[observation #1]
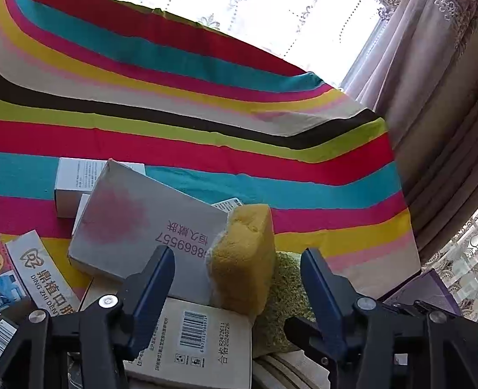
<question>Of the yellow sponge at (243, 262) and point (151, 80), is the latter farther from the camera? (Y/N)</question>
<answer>Y</answer>
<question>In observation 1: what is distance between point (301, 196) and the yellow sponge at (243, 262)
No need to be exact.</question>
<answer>about 11 in</answer>
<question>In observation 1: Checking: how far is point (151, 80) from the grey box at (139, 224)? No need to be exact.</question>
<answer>about 17 in</answer>
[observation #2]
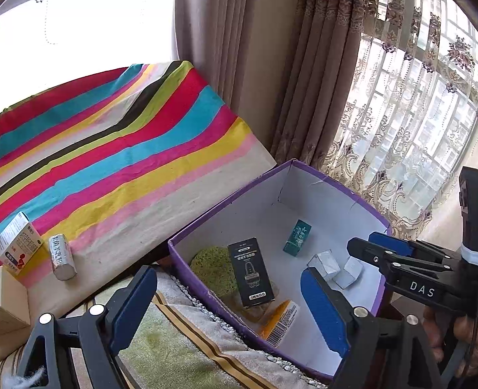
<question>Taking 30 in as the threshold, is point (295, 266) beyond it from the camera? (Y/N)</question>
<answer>N</answer>
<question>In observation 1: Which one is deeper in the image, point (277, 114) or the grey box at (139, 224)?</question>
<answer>point (277, 114)</answer>
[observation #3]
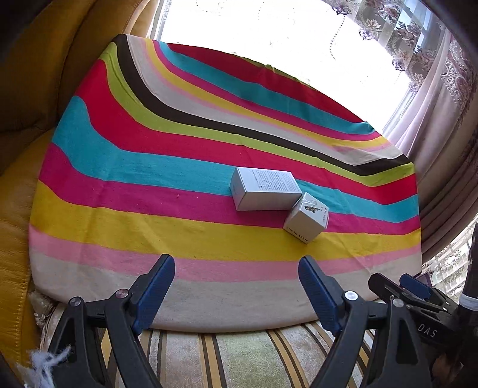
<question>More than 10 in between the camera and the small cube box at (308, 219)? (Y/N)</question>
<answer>N</answer>
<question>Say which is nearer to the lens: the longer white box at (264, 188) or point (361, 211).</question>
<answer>the longer white box at (264, 188)</answer>
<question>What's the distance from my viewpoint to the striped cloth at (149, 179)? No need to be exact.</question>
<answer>about 8 in</answer>
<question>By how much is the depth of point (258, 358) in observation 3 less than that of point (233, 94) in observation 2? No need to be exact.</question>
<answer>23 in</answer>
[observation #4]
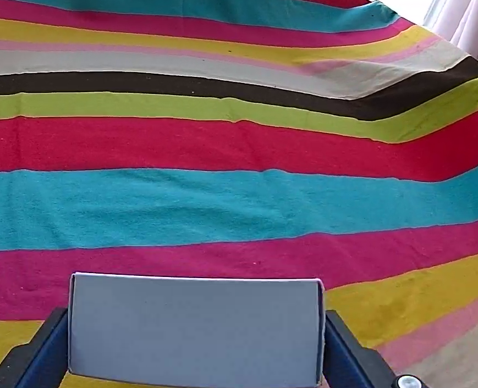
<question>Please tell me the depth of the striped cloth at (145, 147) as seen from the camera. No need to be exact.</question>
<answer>about 10 in</answer>
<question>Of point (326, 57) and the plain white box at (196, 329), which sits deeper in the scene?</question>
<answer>point (326, 57)</answer>
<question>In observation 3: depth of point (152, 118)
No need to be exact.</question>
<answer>about 11 in</answer>
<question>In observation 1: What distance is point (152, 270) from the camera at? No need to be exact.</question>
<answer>about 4 in</answer>
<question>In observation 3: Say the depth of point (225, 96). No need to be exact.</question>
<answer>about 18 in</answer>
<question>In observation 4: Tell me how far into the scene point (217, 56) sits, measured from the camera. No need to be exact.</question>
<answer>about 16 in</answer>
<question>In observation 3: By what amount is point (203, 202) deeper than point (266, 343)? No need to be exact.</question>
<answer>about 3 in</answer>
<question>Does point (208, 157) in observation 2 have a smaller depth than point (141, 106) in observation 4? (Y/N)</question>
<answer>N</answer>
